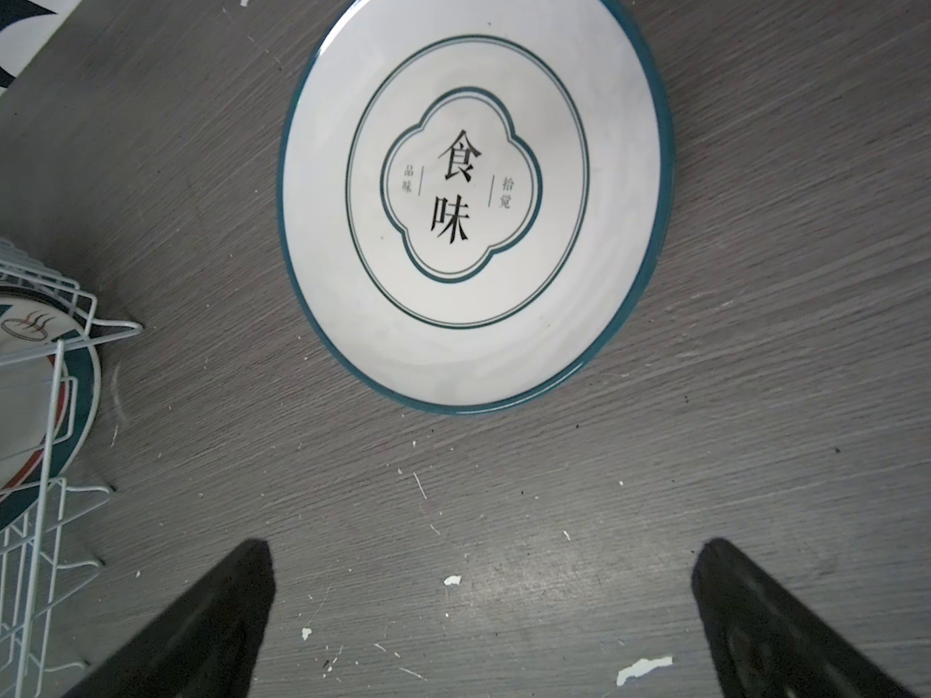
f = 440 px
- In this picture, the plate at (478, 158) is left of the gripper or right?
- left
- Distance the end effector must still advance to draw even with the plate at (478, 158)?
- 17.1 cm
